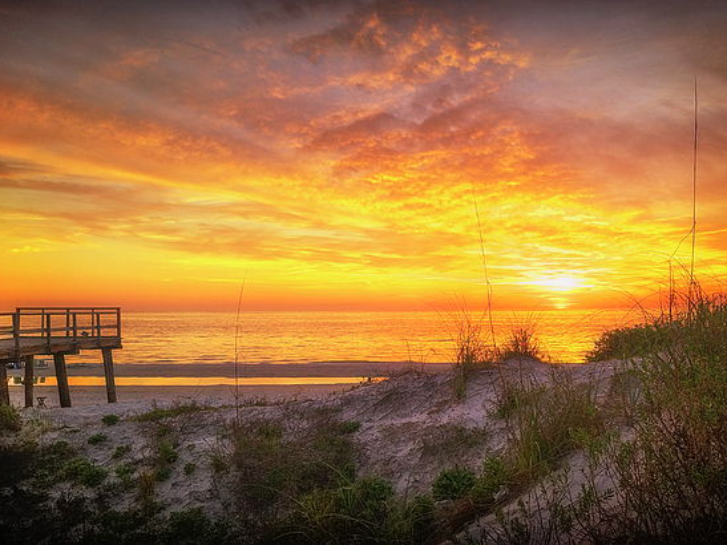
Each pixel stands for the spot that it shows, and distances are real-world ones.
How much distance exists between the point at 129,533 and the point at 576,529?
18.3 feet

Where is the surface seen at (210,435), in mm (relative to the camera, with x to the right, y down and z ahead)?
(-2986, 3189, 10205)

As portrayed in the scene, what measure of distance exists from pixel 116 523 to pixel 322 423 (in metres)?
3.80

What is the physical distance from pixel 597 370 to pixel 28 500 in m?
9.50

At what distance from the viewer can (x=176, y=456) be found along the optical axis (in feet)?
30.3

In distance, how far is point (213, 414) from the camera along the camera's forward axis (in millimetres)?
11323

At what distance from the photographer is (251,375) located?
32179mm

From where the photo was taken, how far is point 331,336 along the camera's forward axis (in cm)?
6220

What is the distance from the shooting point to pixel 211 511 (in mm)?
7354

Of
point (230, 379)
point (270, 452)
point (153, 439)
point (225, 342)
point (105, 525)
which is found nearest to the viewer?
point (105, 525)

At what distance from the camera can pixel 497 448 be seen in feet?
23.8

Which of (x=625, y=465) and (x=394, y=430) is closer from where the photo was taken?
(x=625, y=465)

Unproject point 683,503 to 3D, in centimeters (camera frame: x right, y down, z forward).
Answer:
(215, 155, 350)

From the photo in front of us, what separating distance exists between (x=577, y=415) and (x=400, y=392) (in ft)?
16.8

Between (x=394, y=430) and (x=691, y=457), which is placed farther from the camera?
(x=394, y=430)

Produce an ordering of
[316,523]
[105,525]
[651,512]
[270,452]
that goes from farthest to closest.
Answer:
[270,452]
[105,525]
[316,523]
[651,512]

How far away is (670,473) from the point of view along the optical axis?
3.83m

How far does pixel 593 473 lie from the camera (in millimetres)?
4499

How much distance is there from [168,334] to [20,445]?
65.7m

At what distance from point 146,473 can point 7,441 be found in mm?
4183

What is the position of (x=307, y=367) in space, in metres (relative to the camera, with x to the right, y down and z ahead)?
(-3.74, 6.39, 34.98)

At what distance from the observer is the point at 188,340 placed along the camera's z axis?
60.6m

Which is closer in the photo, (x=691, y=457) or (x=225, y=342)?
(x=691, y=457)
